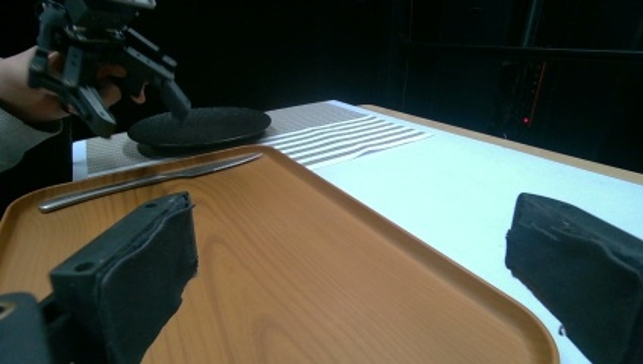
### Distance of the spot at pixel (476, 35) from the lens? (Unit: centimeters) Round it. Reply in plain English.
From the lens, the spot at pixel (476, 35) is about 140 centimeters away.

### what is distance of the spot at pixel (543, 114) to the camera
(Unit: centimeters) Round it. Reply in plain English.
The z-distance from the camera to the spot at pixel (543, 114) is 160 centimeters.

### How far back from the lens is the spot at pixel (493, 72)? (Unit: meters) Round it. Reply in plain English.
Measured from the camera, the spot at pixel (493, 72) is 1.41 meters away.

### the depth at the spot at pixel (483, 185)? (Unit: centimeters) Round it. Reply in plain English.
Relative to the camera, the spot at pixel (483, 185) sits at a depth of 36 centimeters.

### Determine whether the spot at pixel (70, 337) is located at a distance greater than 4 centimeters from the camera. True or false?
True

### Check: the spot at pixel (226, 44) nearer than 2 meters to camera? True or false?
True

